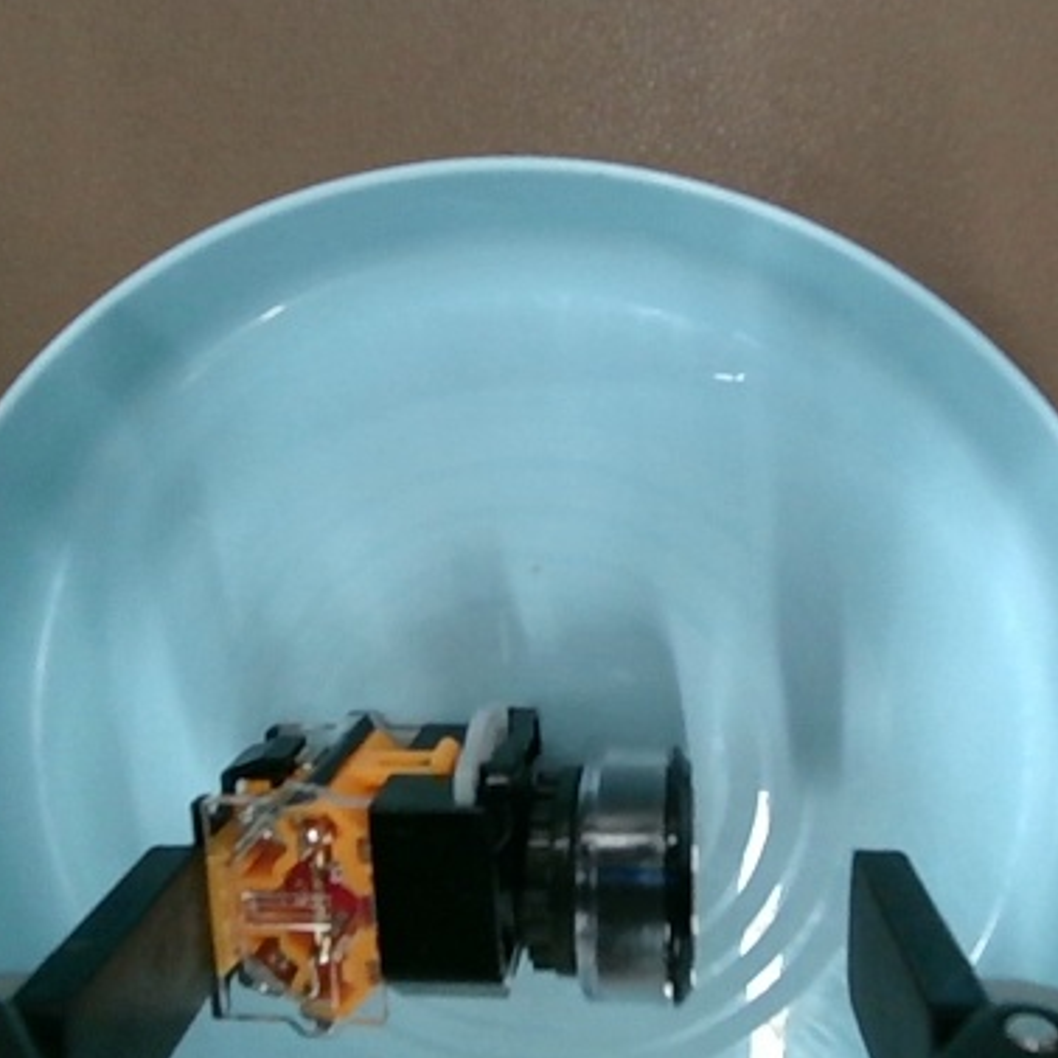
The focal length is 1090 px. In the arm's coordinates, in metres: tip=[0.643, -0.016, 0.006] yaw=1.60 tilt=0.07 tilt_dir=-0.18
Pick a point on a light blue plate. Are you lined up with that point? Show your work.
Light blue plate: pixel (599, 444)
Going straight down, the gripper lands at: (529, 909)
Offset right in the image ≈ 0.012 m
Offset up in the image ≈ 0.069 m
Image right, in the arm's axes = (cos(yaw), sin(yaw)) = (cos(1.60), sin(1.60)) = (-0.029, 1.000)
Image up, in the arm's axes = (-sin(yaw), cos(yaw)) = (-1.000, -0.029)
Move = offset right × image right + offset up × image up = 0.012 × (-0.029, 1.000) + 0.069 × (-1.000, -0.029) = (-0.069, 0.010) m
New position = tip + move = (0.643, -0.016) + (-0.069, 0.010) = (0.574, -0.006) m
Length of the move = √((-0.069)² + 0.010²) = 0.070 m
Lined up (within 0.02 m)? 0.070 ≥ 0.02, so no
